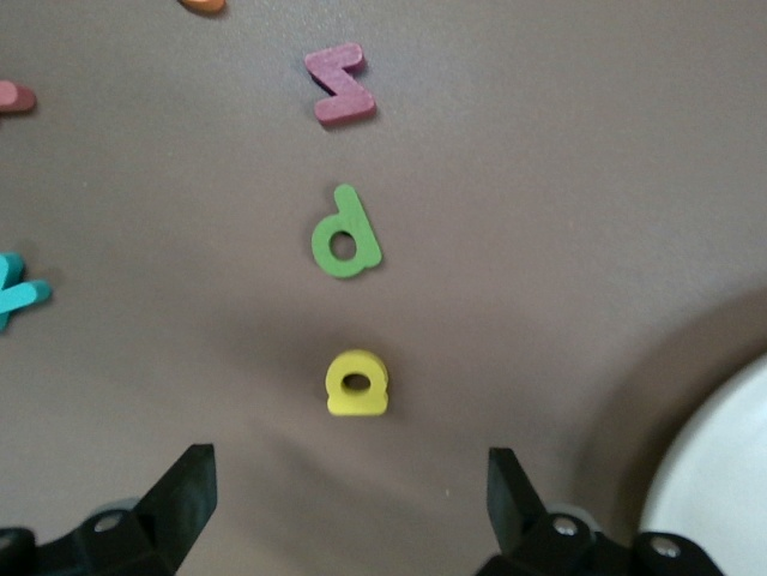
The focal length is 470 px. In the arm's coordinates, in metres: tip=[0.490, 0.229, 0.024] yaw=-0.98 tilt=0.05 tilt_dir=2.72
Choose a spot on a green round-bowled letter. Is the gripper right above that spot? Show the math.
Green round-bowled letter: pixel (346, 235)
Spot straight below the gripper: (363, 421)
Error right in the picture ~ -0.004 m
Error up in the picture ~ 0.078 m
Picture right, in the arm's axes = (cos(yaw), sin(yaw)) = (cos(-0.98), sin(-0.98)) = (0.557, -0.830)
Picture up, in the arm's axes = (-sin(yaw), cos(yaw)) = (0.830, 0.557)
Move = error right * picture right + error up * picture up = -0.004 * (0.557, -0.830) + 0.078 * (0.830, 0.557) = (0.063, 0.047) m
Goal = tip + move = (0.490, 0.229) + (0.063, 0.047) = (0.553, 0.276) m
Length of the move = sqrt(0.063**2 + 0.047**2) = 0.079 m
Lined up (within 0.02 m)? 0.079 >= 0.02, so no
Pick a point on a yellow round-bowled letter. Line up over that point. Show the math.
Yellow round-bowled letter: pixel (356, 384)
Spot straight below the gripper: (363, 421)
Error right in the picture ~ -0.002 m
Error up in the picture ~ 0.016 m
Picture right, in the arm's axes = (cos(yaw), sin(yaw)) = (cos(-0.98), sin(-0.98)) = (0.557, -0.830)
Picture up, in the arm's axes = (-sin(yaw), cos(yaw)) = (0.830, 0.557)
Move = error right * picture right + error up * picture up = -0.002 * (0.557, -0.830) + 0.016 * (0.830, 0.557) = (0.012, 0.011) m
Goal = tip + move = (0.490, 0.229) + (0.012, 0.011) = (0.502, 0.240) m
Length of the move = sqrt(0.012**2 + 0.011**2) = 0.016 m
Already lined up (within 0.02 m)? 0.016 < 0.02, so yes
